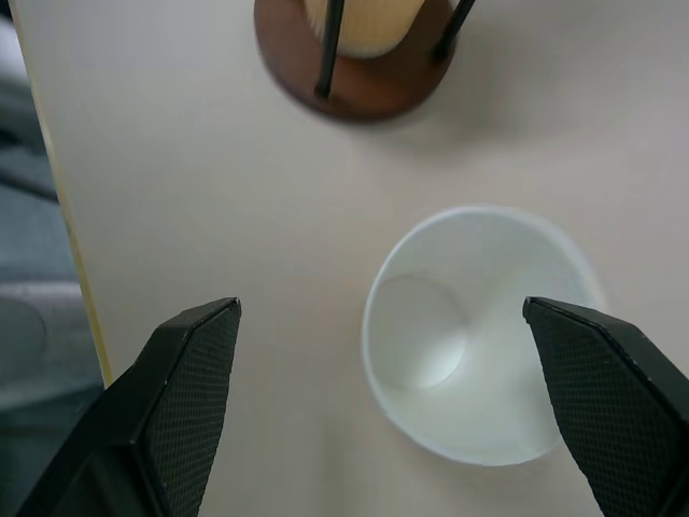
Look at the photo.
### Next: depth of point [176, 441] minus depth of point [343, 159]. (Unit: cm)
-14.9

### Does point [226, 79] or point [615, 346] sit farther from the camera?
point [226, 79]

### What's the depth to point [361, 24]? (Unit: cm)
17.6

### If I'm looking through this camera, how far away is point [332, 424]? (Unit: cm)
18.9

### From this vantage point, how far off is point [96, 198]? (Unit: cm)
20.0

